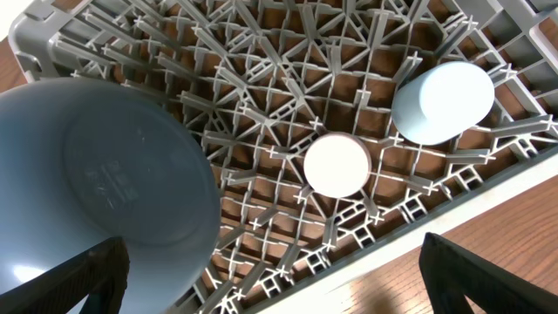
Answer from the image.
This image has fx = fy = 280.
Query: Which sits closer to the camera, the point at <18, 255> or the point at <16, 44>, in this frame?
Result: the point at <18, 255>
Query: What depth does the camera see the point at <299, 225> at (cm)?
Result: 34.7 cm
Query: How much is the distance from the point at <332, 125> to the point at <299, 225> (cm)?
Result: 13.1 cm
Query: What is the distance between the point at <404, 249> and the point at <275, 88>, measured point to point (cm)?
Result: 24.4 cm
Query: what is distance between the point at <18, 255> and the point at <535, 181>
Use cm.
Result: 41.5 cm
